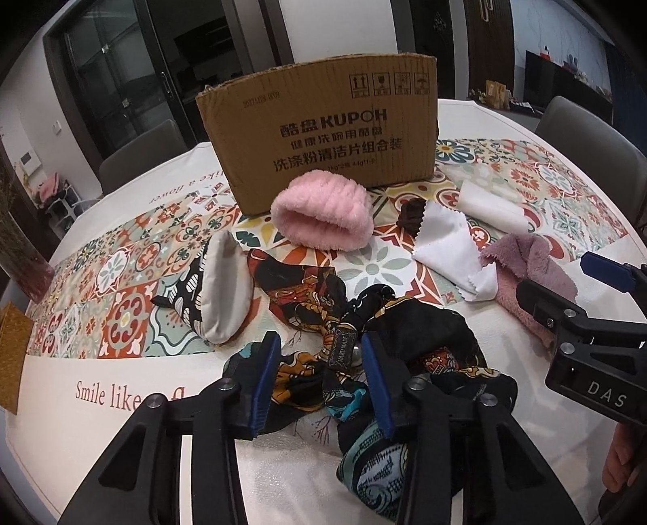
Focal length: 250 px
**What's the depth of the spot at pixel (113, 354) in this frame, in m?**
0.192 m

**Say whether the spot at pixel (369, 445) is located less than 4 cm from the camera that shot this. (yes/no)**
No

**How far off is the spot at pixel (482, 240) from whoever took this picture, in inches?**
7.8 in

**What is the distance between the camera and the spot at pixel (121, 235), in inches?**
13.8 in

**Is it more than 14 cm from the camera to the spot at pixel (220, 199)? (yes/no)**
Yes

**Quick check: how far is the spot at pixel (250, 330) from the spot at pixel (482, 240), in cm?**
22.2 cm

